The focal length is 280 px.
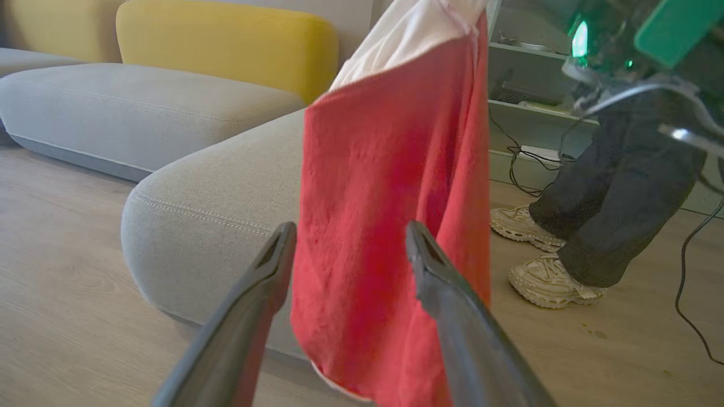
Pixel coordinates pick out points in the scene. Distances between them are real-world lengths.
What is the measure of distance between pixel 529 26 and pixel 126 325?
1.774 meters

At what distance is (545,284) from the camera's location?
74.6cm

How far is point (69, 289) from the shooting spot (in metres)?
0.623

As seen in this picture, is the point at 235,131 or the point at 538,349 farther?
the point at 235,131

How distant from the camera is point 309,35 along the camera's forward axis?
114.3 cm

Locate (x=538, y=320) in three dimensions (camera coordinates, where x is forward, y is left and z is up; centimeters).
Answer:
(72.2, -47.9, -33.4)

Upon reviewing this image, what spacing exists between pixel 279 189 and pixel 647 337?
1026mm

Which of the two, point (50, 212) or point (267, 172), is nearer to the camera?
point (267, 172)

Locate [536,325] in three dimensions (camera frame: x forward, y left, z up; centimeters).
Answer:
(70.5, -46.2, -34.0)

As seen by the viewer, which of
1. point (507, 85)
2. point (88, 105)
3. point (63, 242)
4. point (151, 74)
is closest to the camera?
point (63, 242)

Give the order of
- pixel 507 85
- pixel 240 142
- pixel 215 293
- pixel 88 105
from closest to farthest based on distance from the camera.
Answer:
pixel 215 293, pixel 240 142, pixel 88 105, pixel 507 85

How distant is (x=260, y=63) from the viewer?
121.8 centimetres

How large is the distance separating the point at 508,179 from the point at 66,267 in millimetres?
1705

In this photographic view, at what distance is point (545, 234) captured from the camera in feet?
3.138

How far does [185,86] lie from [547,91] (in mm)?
1543

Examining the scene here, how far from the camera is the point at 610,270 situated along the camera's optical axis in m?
0.672

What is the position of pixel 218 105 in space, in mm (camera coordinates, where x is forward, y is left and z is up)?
(844, 431, 275)

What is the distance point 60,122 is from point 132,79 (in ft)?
0.927

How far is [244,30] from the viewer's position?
46.66 inches

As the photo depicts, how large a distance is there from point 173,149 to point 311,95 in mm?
604

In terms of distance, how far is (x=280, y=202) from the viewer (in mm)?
413

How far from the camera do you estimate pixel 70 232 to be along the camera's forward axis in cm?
77.6

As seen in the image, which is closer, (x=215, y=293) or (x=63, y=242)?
(x=215, y=293)
